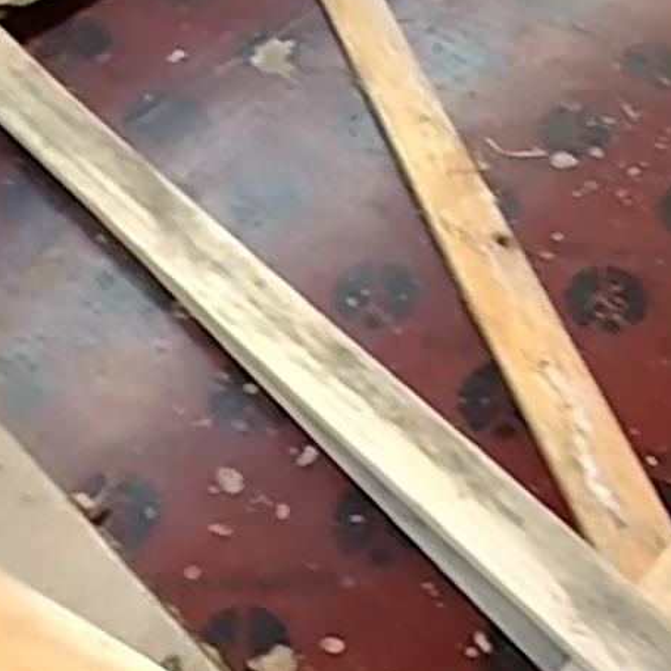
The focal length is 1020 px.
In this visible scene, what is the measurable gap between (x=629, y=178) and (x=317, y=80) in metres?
0.33

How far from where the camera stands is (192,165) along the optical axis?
3.185 ft

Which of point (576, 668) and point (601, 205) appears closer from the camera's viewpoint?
point (576, 668)

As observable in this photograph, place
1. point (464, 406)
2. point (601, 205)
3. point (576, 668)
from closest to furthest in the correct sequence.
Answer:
1. point (576, 668)
2. point (464, 406)
3. point (601, 205)

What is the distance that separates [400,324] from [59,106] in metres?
0.36

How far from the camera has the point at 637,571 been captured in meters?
0.70

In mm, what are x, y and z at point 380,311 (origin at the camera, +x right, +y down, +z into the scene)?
(39, -21, 858)

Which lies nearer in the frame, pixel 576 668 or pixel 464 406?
pixel 576 668

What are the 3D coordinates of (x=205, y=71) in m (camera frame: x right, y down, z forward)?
(-0.131, -0.270, 1.037)

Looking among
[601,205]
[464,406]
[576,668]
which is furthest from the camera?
[601,205]

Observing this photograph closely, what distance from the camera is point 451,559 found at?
2.346 feet

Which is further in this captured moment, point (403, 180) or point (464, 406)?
point (403, 180)

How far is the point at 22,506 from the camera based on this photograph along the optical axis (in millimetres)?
780

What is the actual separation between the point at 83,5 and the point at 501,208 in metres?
0.51

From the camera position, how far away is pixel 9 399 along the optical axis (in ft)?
2.74

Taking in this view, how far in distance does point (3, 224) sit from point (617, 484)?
1.911ft

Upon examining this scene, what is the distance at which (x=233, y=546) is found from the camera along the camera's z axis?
0.76 meters

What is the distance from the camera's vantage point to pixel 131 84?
40.34 inches

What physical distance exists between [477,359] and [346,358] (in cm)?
11.8

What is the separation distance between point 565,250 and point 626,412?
0.17 metres

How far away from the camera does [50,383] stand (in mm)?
842

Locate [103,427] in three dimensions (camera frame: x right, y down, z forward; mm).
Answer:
(-173, 67, 817)

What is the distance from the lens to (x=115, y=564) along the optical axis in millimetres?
753
